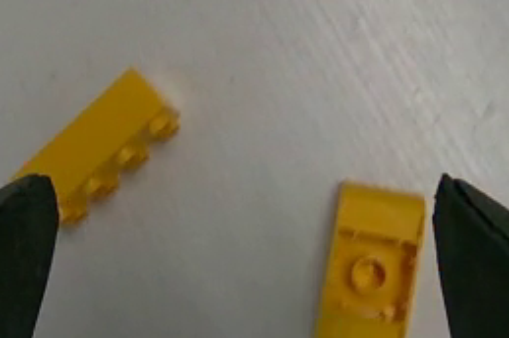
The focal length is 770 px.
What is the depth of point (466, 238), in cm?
12.6
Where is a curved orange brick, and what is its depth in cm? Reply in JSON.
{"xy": [366, 268], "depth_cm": 28.0}
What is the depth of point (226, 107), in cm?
30.6
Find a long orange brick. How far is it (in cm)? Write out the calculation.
Position in the image: (99, 148)
Edge pixels: (73, 118), (125, 174)
Apparent size = sqrt((125 - 73)^2 + (174 - 118)^2) = 76 px
Real size ≈ 2.9 cm
Depth = focal length * real size / apparent size = 770 * 2.9 / 76 = 29.4 cm
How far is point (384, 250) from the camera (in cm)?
27.9
